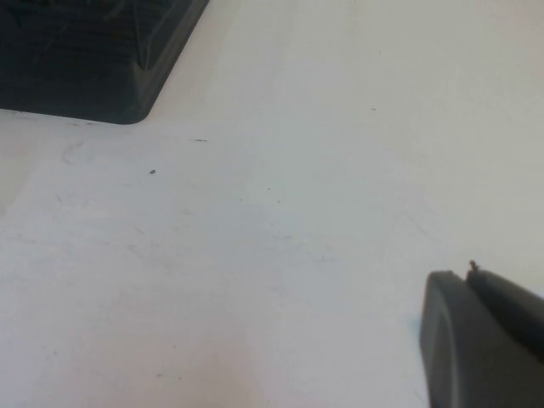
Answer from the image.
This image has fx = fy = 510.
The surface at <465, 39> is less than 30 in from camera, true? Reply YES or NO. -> YES
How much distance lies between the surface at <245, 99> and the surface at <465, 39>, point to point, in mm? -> 246 mm
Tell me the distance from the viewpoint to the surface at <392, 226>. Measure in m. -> 0.30 m
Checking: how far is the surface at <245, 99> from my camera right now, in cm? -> 40 cm
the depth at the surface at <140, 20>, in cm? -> 38 cm
